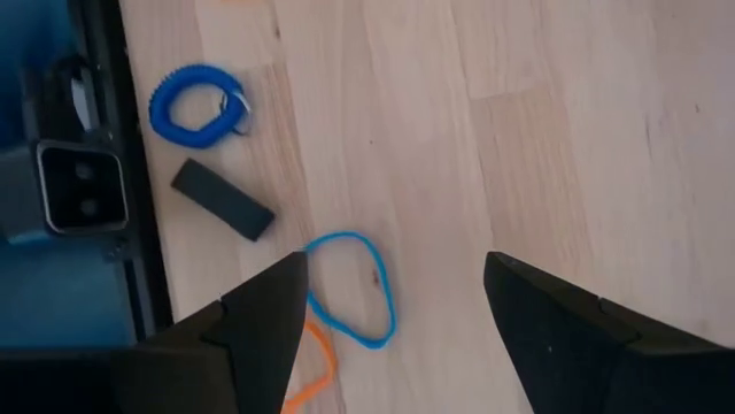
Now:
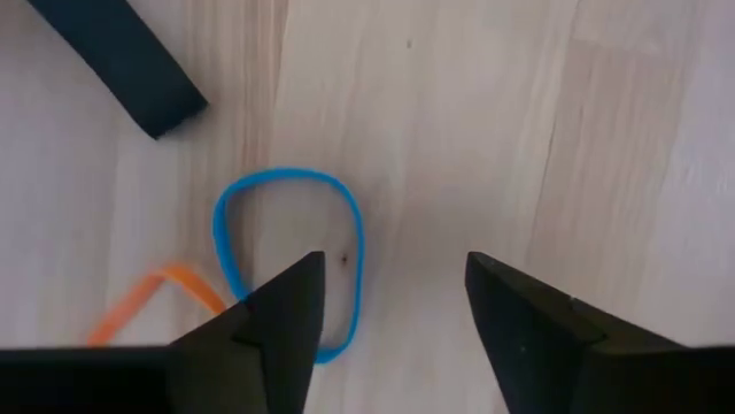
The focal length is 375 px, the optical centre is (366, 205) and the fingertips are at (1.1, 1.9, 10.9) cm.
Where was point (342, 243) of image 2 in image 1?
[371, 272]
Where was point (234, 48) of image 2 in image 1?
[279, 176]
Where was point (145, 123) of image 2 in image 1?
[248, 235]
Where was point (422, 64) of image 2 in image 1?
[383, 150]
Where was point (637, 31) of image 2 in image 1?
[513, 75]
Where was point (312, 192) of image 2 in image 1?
[344, 246]
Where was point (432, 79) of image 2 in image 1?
[392, 156]
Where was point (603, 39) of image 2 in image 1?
[492, 92]
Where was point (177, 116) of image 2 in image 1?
[263, 226]
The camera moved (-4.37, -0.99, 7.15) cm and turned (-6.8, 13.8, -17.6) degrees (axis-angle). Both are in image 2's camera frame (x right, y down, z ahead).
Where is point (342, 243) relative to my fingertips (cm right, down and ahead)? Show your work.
In image 1: (371, 272)
Lens distortion: small
With the camera's turn undone = (371, 272) rotated by (6.8, -13.8, 17.6) degrees = (267, 213)
Disparity in x = 267 - 342 = -75 px
Pixels from centre = 267 - 366 = -99 px
Depth = (focal length · move right - pixels from centre · move ahead) / disparity = (375 · (-4.37) - (-99) · 7.15) / (-75) = (-1638.75 - (-707.85)) / (-75) = -930.9 / (-75) = 12.4 cm
Right of the camera = (x - centre x) · depth / focal length = (342 - 366) · 12.4 / 375 = -0.8 cm
Down from the camera = (y - centre y) · depth / focal length = (243 - 205) · 12.4 / 375 = 1.3 cm
Offset = (right, down, depth) - fingertips = (-0.8, 1.3, 12.4) - (1.1, 1.9, 10.9) = (-1.9, -0.6, 1.5) cm
Between the fingers? no
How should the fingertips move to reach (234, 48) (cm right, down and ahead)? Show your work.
In image 1: (279, 176)
Lens distortion: small
With the camera's turn undone = (279, 176) rotated by (6.8, -13.8, 17.6) degrees = (197, 84)
Disparity in x = 197 - 234 = -37 px
Pixels from centre = 197 - 366 = -169 px
Depth = (focal length · move right - pixels from centre · move ahead) / disparity = (375 · (-4.37) - (-169) · 7.15) / (-37) = (-1638.75 - (-1208.35)) / (-37) = -430.4 / (-37) = 11.6 cm
Right of the camera = (x - centre x) · depth / focal length = (234 - 366) · 11.6 / 375 = -4.1 cm
Down from the camera = (y - centre y) · depth / focal length = (48 - 205) · 11.6 / 375 = -4.9 cm
Offset = (right, down, depth) - fingertips = (-4.1, -4.9, 11.6) - (1.1, 1.9, 10.9) = (-5.2, -6.8, 0.7) cm
Between the fingers? no
